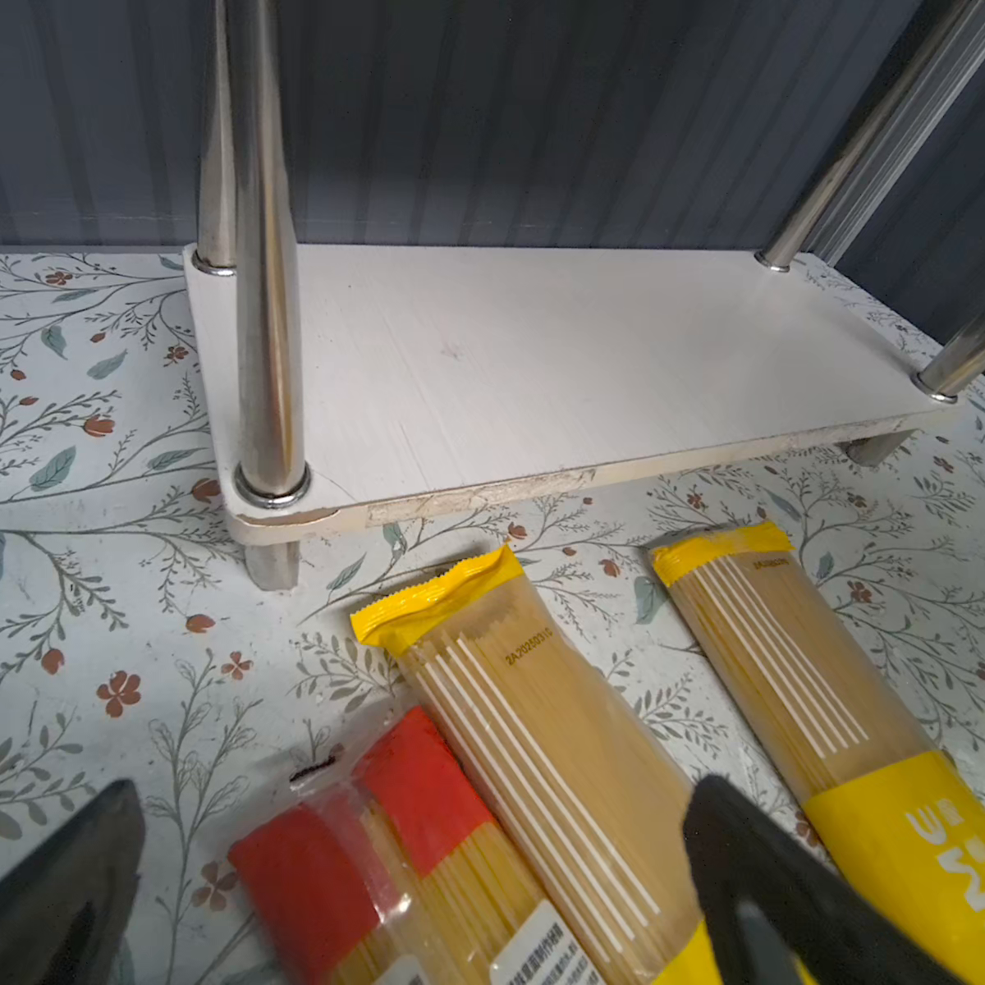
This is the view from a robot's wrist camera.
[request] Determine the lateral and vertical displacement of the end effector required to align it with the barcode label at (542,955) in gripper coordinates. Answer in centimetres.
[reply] right: 4.2 cm, then down: 11.4 cm
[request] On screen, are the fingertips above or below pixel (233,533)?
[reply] below
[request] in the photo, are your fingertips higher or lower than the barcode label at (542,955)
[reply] higher
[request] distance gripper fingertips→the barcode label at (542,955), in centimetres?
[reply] 12.6 cm
